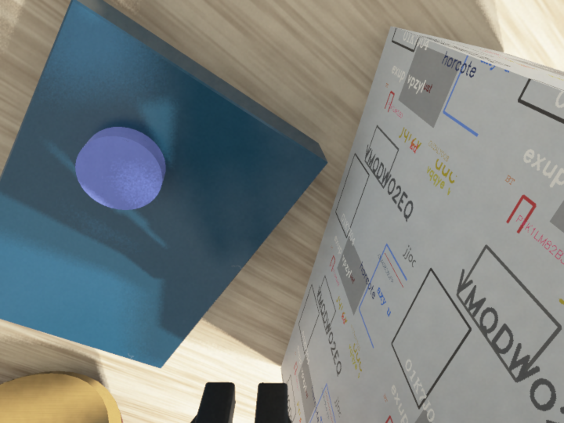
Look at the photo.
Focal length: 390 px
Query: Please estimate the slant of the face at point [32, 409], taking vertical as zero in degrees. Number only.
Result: 0
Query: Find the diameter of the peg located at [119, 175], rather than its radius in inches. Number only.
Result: 0.8
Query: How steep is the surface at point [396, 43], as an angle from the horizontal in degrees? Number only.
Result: 90
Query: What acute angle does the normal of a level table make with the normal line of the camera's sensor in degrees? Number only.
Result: 33
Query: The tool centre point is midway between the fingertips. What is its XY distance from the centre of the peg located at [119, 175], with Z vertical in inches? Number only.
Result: 2.6
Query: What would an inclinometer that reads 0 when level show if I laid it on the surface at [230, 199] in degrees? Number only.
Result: 0
